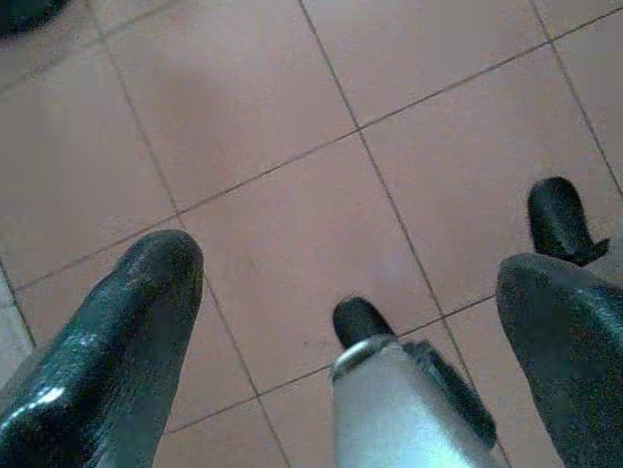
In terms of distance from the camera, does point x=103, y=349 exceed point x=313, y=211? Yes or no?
no
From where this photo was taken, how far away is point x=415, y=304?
around 67.4 cm
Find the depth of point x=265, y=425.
around 69.6 cm
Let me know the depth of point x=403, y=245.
around 67.6 cm
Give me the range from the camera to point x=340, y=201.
around 68.4 cm
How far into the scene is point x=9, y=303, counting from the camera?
around 71.4 cm
